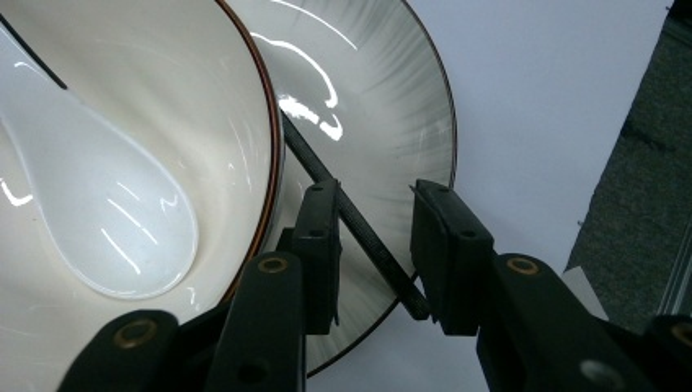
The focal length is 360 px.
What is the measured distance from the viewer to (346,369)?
5.43 inches

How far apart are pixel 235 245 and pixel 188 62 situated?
0.060m

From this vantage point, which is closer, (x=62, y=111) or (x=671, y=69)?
(x=62, y=111)

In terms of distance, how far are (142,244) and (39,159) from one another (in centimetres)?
3.7

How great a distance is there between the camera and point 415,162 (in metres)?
0.142

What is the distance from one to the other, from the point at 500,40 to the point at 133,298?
0.610 ft

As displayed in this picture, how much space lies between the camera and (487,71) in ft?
0.535

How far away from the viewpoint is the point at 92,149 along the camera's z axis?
0.350 feet

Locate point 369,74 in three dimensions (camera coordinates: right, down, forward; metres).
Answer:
(0.010, -0.050, 0.146)

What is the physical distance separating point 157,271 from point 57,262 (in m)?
0.034

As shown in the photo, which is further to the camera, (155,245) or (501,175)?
(501,175)

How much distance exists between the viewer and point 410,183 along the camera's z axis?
0.466 ft

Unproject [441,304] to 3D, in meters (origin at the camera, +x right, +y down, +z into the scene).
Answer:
(0.021, 0.024, 0.078)

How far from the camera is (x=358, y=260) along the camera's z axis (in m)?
0.128

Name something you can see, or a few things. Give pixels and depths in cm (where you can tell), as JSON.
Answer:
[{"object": "white ceramic spoon", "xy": [98, 221], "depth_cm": 11.3}, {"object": "grey-streaked plate", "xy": [392, 123], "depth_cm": 14.4}, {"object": "dark chopstick", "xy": [359, 224]}, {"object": "cream bowl", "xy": [164, 98], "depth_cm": 12.5}]

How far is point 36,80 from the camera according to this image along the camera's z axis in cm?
9.5

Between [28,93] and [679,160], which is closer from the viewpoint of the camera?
[28,93]

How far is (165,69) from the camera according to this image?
11.7 cm
